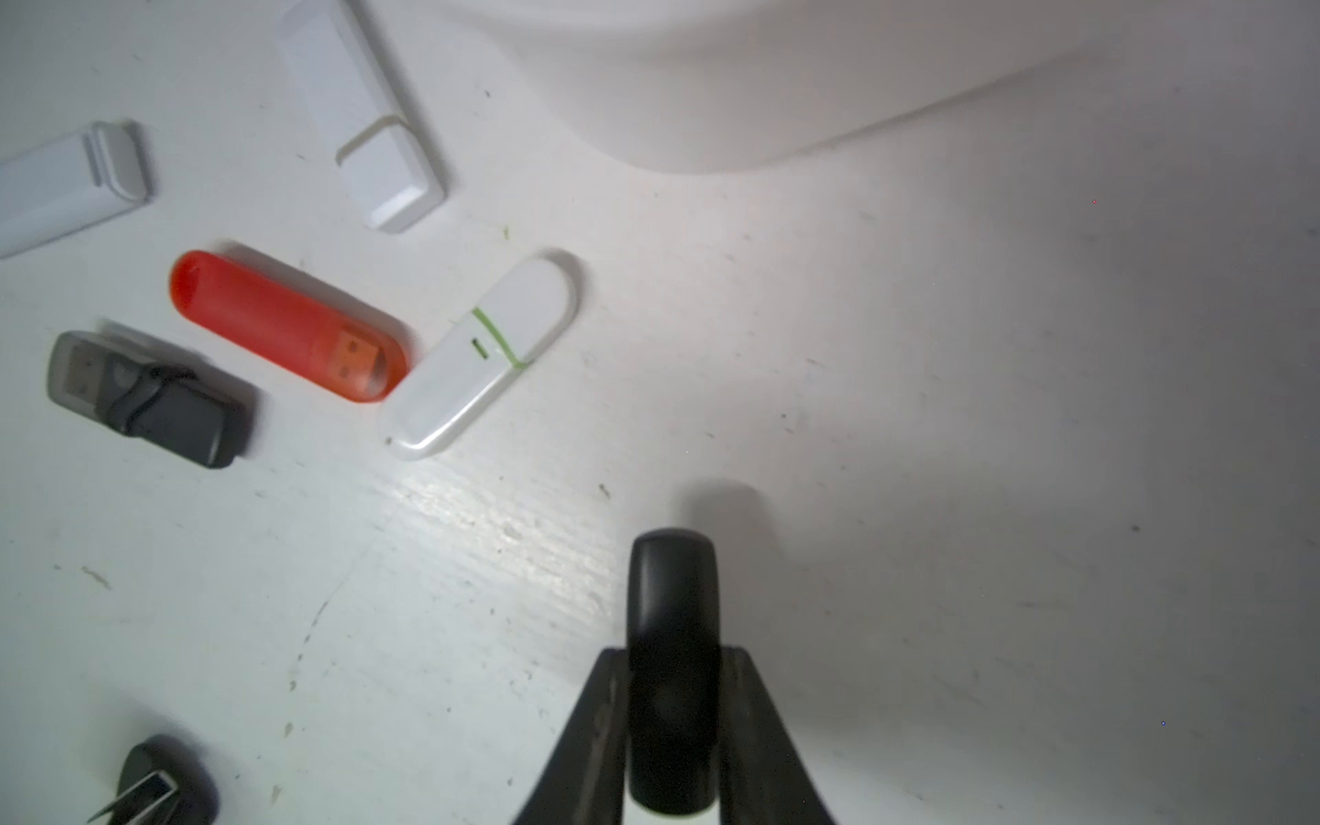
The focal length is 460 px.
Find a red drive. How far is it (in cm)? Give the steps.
Position in the image: (323, 345)
Endpoints: (172, 270), (397, 381)
Size in the image = √((397 - 172)² + (381 - 270)²) = 251 px
True size ≈ 6.3 cm
Distance = focal length · true size / size in the image = 460 · 6.3 / 251 = 11.5 cm
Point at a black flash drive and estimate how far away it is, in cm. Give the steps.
Position in the image: (144, 397)
Endpoints: (133, 436), (162, 361)
Size in the image = √((162 - 133)² + (436 - 361)²) = 80 px
True size ≈ 2.0 cm
Distance = focal length · true size / size in the image = 460 · 2.0 / 80 = 11.5 cm
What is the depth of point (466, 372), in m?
0.11
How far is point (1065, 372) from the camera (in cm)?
9.7
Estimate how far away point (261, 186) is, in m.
0.12
